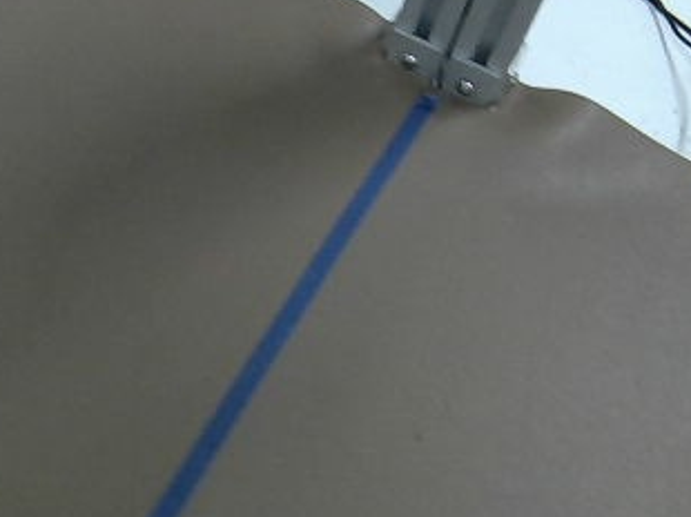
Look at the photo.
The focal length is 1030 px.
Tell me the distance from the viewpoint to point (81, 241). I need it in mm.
456 mm

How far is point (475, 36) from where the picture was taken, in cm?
50.8 cm

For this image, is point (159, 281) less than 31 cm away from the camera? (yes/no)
no

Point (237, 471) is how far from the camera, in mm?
414 mm

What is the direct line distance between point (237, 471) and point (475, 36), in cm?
24.1 cm

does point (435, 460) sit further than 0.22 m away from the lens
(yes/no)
yes

